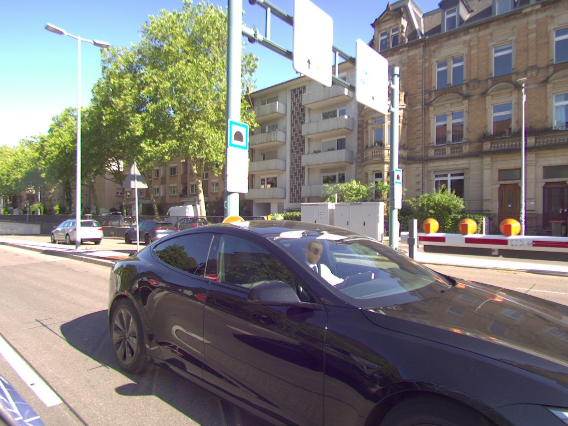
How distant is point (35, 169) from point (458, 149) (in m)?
64.1

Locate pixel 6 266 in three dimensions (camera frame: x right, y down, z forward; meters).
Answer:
(-8.18, 1.54, 10.46)

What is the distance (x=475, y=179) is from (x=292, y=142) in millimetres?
17304

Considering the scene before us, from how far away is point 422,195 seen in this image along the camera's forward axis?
900 inches

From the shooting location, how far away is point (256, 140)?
36.7m

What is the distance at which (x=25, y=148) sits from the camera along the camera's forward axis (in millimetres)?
66137

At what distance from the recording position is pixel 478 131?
2412cm

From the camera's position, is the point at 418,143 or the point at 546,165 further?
the point at 418,143

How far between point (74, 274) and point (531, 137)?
24.9 m

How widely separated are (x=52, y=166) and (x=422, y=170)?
48169mm

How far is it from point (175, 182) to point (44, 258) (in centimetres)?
3885

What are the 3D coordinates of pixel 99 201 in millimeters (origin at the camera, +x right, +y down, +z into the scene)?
(-35665, -2274, 68574)

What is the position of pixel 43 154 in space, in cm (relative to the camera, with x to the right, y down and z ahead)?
(-3618, -861, 5329)

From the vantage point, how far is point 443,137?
2609 centimetres

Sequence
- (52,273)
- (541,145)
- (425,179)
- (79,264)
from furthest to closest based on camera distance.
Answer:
(425,179)
(541,145)
(79,264)
(52,273)

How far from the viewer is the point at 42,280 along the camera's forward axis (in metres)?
8.11

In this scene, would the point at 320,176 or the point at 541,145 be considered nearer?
the point at 541,145

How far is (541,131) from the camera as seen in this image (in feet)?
70.2

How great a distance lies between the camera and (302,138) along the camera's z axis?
34418 mm

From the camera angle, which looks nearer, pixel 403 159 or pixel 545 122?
pixel 545 122

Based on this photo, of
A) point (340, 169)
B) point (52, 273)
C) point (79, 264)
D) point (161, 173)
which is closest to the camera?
point (52, 273)

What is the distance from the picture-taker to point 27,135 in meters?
66.6

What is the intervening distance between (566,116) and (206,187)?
3608 centimetres
